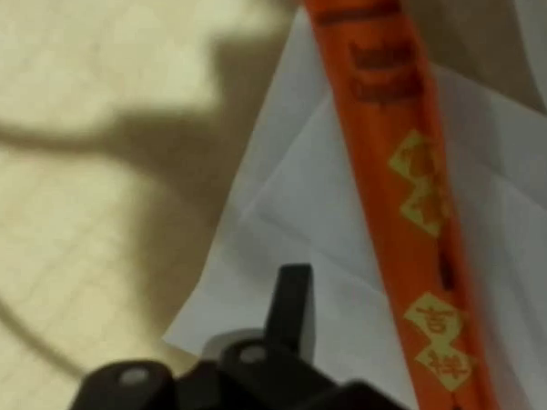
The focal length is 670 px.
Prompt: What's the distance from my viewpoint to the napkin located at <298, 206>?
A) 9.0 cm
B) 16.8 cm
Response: B)

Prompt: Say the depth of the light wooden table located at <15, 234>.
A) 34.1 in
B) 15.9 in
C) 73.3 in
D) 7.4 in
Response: D)

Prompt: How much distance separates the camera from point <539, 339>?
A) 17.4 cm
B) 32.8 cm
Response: A)

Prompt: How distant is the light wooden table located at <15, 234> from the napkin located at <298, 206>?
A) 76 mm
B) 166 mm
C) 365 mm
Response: A)

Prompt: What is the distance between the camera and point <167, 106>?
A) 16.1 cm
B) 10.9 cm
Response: A)

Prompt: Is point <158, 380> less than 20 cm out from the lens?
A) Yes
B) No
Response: A)

